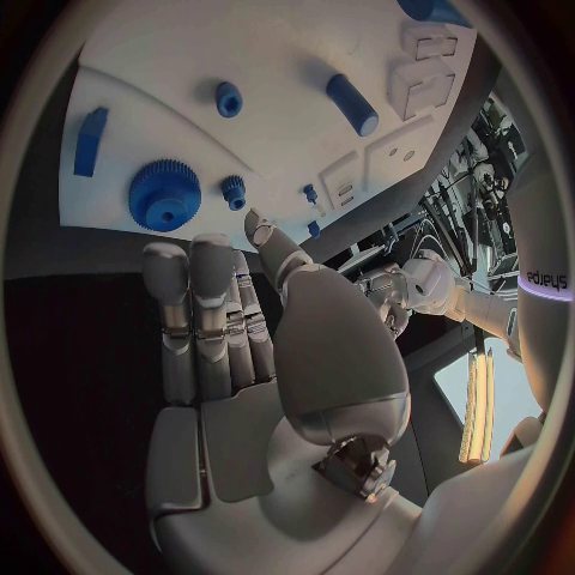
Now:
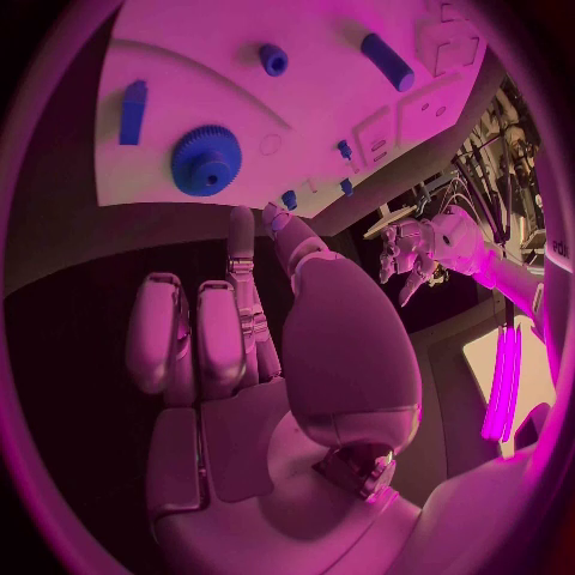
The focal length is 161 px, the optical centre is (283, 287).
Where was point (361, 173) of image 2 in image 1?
[328, 216]
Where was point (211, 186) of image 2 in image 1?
[167, 222]
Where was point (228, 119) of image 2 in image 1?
[186, 155]
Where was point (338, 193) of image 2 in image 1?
[305, 235]
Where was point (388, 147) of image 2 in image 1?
[355, 192]
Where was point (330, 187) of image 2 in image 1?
[296, 229]
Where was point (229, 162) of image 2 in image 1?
[186, 200]
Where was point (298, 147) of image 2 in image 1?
[261, 189]
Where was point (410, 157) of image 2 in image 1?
[378, 201]
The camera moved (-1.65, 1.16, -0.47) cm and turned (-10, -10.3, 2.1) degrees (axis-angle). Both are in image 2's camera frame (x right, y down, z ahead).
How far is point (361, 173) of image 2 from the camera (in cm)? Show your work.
Match in image 1: (328, 216)
Lens distortion: too large to triangulate
Depth by eye ≈ 25.9 cm
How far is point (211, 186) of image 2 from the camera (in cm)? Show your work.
Match in image 1: (167, 222)
Lens distortion: too large to triangulate
Depth by eye ≈ 12.0 cm
